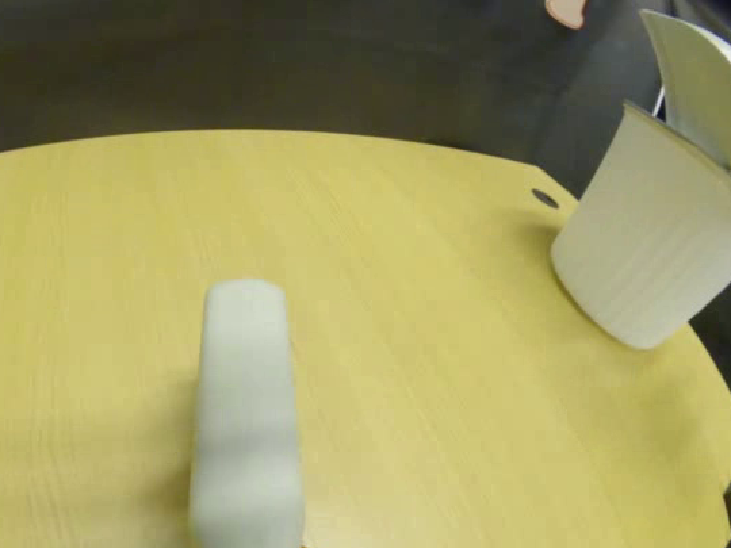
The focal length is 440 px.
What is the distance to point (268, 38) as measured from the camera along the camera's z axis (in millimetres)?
466

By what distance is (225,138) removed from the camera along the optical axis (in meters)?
0.548

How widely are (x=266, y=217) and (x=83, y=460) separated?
310 millimetres

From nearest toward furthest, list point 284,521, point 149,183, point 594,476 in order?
point 284,521 → point 594,476 → point 149,183

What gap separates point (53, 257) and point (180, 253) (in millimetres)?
114

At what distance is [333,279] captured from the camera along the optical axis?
38.5cm

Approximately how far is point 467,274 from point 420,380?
0.182 metres

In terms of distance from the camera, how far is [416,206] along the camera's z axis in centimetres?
54.8

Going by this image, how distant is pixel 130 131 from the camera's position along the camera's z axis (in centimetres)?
48.3

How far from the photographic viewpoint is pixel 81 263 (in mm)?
306

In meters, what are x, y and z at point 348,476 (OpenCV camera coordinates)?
(-0.005, 0.142, 0.243)

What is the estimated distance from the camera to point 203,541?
9.8cm

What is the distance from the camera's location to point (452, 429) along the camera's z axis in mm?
300

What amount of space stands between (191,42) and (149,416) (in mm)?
469

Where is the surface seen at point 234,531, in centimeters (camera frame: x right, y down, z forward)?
(-3.4, 8.4, 10.1)

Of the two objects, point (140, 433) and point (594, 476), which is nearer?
point (140, 433)

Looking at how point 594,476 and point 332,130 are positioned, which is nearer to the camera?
point 594,476

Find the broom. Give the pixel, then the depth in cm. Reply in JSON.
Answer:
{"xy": [245, 436], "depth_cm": 12.3}
